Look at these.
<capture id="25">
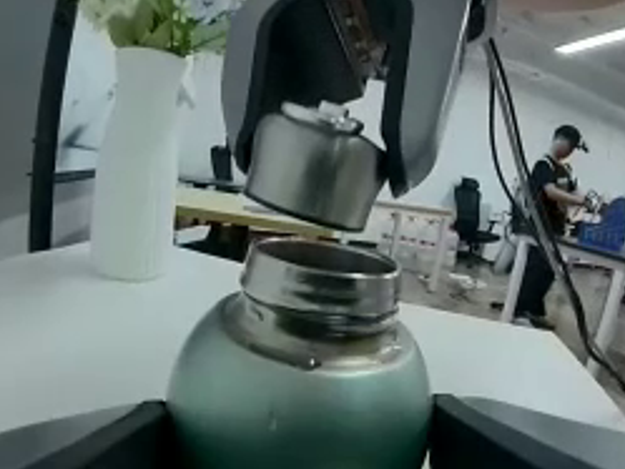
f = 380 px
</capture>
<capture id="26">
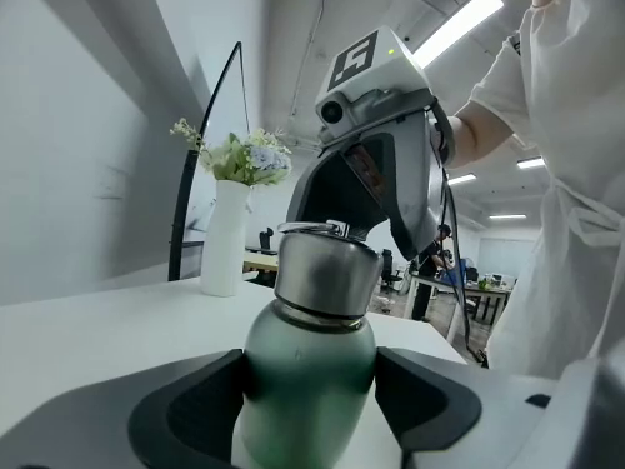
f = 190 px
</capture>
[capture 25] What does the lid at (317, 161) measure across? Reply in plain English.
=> The lid at (317, 161): about 4.4 cm.
